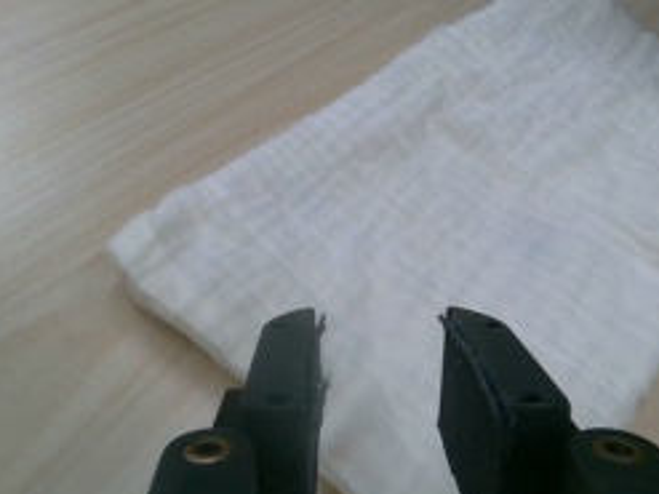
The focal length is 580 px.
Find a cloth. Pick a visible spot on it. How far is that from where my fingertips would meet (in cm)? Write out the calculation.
Where the fingertips would meet: at (375, 359), depth ≈ 11.4 cm
Cloth: at (508, 185), depth ≈ 21.7 cm
Ahead = object depth - fingertip depth = 21.7 - 11.4 = 10.3 cm
Right of the fingertips ≈ 5.9 cm
Down from the fingertips ≈ -5.8 cm
Straight-line distance = √(ahead² + right² + down²) = √(10.3² + 5.9² + (-5.8)²) = 13.2 cm
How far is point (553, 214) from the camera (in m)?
0.21
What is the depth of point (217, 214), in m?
0.19
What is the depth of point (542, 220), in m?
0.21
